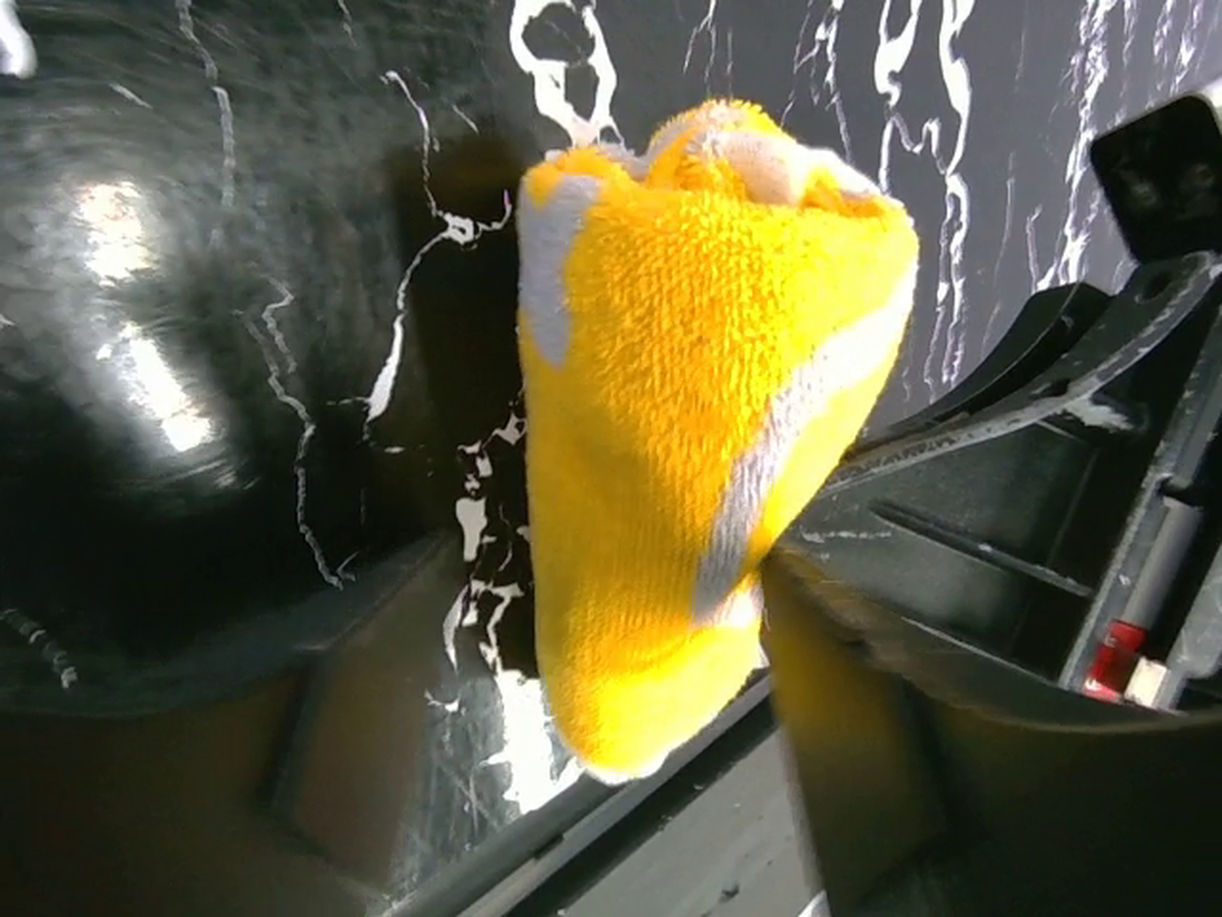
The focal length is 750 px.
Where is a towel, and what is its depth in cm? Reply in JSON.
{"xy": [715, 285], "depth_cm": 10.4}
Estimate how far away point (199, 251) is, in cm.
11.2
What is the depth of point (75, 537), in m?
0.110
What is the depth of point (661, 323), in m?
0.107
